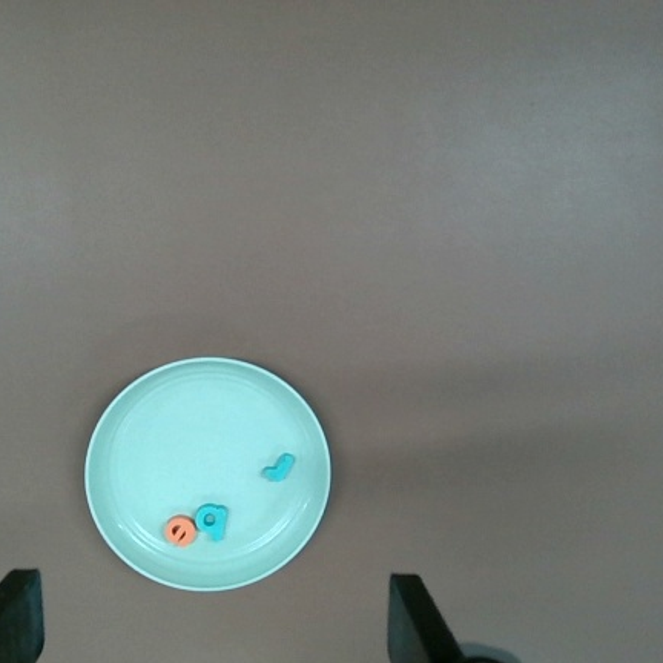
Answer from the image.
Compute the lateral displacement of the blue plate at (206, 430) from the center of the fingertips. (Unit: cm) About 3.1 cm to the left, I think.
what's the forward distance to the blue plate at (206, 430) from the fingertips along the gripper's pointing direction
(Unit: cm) I'd say 33.4 cm.
